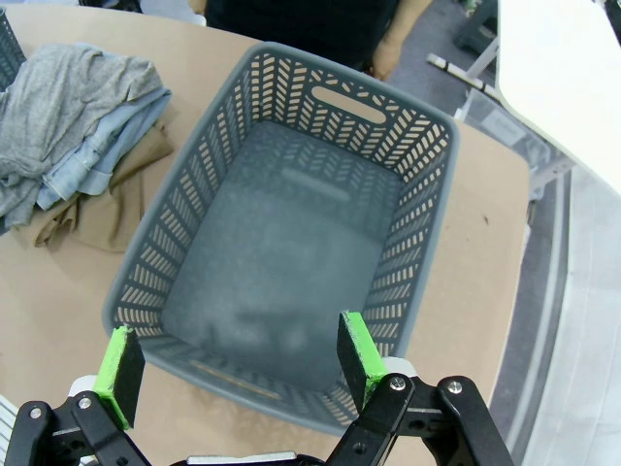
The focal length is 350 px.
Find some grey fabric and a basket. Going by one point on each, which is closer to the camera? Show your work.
Grey fabric: at (68, 86), depth ≈ 29.2 cm
Basket: at (296, 211), depth ≈ 40.9 cm
Depths: 29.2 < 40.9
Closer to the camera: grey fabric
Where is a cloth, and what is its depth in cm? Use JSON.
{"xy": [104, 220], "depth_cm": 35.8}
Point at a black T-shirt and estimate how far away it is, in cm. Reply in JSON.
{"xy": [342, 31], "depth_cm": 53.4}
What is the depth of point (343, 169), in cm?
43.1
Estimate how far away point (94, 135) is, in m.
0.312
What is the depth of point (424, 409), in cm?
8.8
